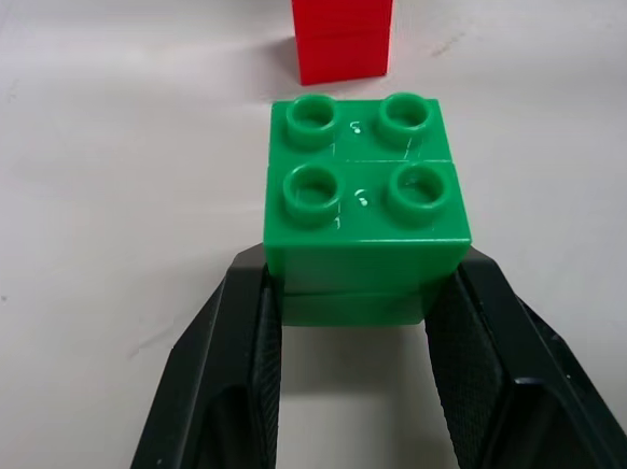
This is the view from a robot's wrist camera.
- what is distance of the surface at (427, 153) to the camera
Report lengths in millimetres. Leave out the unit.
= 79
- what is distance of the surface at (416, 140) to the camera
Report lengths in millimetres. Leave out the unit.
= 79
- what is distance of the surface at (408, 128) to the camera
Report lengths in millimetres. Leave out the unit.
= 78
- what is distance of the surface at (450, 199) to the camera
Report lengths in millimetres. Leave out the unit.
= 74
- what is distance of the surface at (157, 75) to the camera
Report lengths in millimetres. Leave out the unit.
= 151
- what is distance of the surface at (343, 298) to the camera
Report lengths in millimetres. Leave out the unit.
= 85
